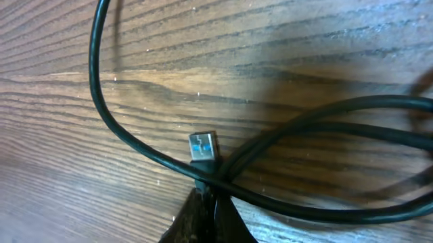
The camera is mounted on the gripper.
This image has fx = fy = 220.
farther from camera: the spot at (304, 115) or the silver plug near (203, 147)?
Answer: silver plug near (203, 147)
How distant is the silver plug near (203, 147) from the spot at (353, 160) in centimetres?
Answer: 6.4
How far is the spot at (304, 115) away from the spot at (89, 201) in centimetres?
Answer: 15.9
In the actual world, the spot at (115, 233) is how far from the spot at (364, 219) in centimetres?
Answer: 15.0
